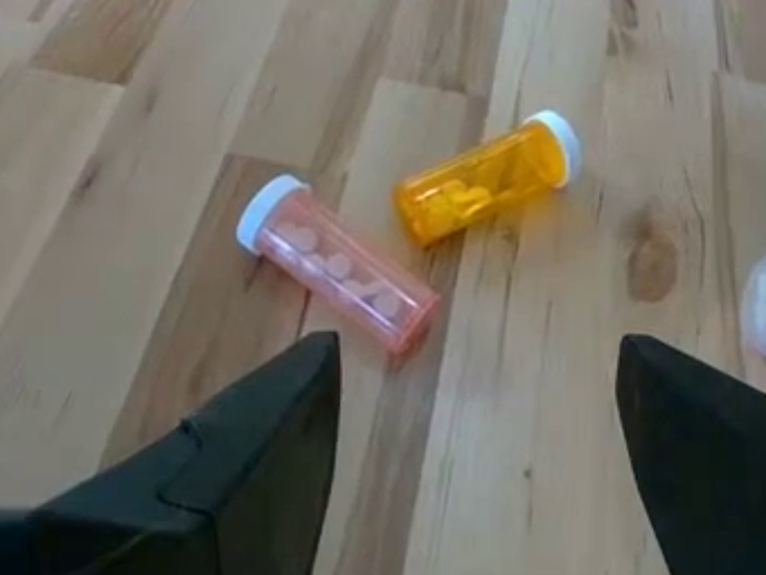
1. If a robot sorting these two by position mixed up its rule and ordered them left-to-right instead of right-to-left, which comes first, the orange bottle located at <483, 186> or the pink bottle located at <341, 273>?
the pink bottle
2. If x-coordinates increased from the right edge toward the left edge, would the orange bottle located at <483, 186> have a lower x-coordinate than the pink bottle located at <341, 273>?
yes
